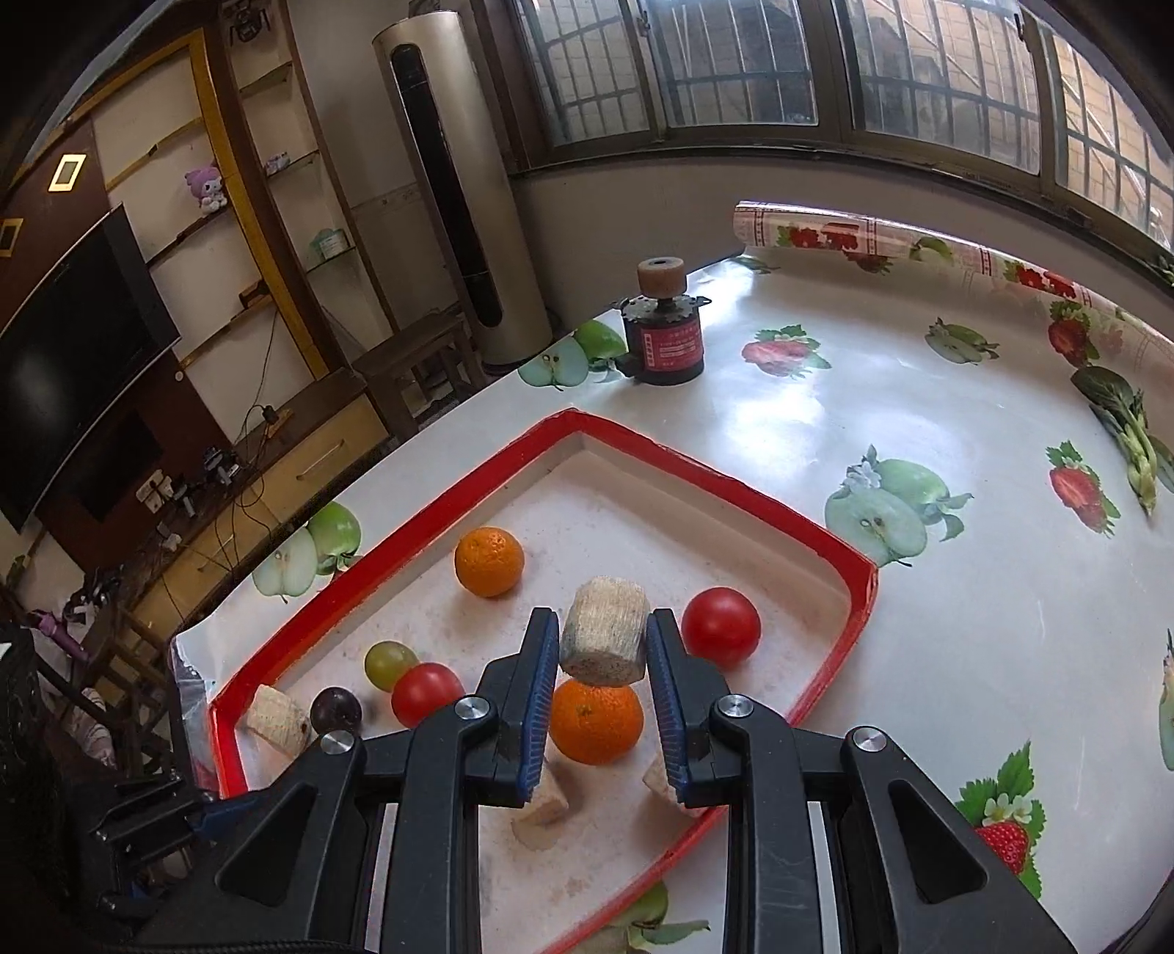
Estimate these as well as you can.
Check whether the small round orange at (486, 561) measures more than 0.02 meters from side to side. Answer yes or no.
Yes.

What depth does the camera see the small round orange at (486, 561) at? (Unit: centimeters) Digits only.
21.1

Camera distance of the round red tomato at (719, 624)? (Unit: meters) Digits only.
0.165

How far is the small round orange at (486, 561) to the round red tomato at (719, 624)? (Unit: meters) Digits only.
0.111

